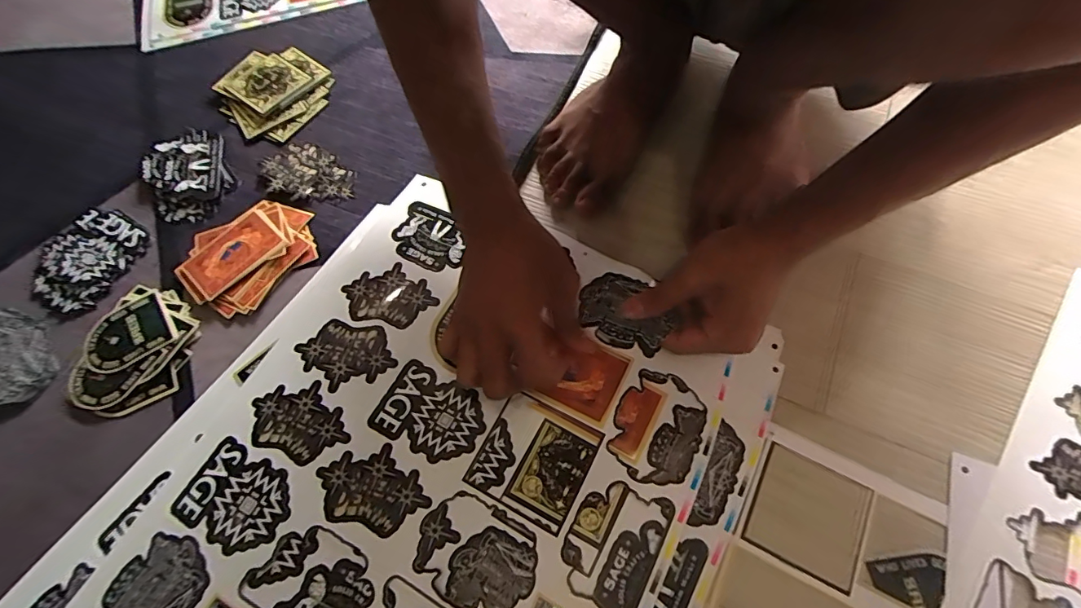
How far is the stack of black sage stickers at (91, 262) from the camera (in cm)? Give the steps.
Endpoints: (125, 214), (41, 306)
Actual size ≈ 11.4 cm
Size in pixels = √((125 - 41)² + (306 - 214)²) = 125 px
Focal length ≈ 470 px
Distance from the camera = focal length × actual size / size in pixels = 470 × 11.4 / 125 = 42.9 cm
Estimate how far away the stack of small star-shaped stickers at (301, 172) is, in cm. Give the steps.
Endpoints: (258, 173), (357, 173)
Actual size ≈ 9.8 cm
Size in pixels = 357 - 258 = 99 px
Distance from the camera = focal length × actual size / size in pixels = 470 × 9.8 / 99 = 46.5 cm
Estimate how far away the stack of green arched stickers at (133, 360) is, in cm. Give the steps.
Endpoints: (158, 289), (111, 418)
Actual size ≈ 11.4 cm
Size in pixels = √((158 - 111)² + (418 - 289)²) = 137 px
Distance from the camera = focal length × actual size / size in pixels = 470 × 11.4 / 137 = 39.1 cm
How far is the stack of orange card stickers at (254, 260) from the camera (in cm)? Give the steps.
Endpoints: (193, 302), (302, 210)
Actual size ≈ 12.9 cm
Size in pixels = √((302 - 193)² + (302 - 210)²) = 143 px
Distance from the camera = focal length × actual size / size in pixels = 470 × 12.9 / 143 = 42.4 cm
